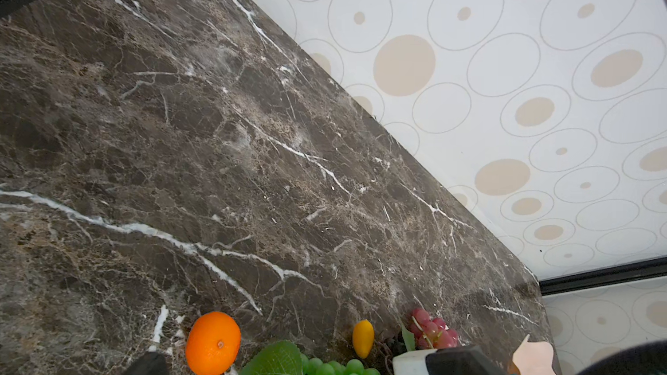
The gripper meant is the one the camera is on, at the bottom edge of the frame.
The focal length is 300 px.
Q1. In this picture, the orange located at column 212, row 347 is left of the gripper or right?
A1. Left.

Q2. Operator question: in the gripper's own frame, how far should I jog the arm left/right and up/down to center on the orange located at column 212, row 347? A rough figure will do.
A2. Left by 7 cm and down by 11 cm.

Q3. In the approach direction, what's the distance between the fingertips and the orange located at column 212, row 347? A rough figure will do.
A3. Approx. 10 cm.

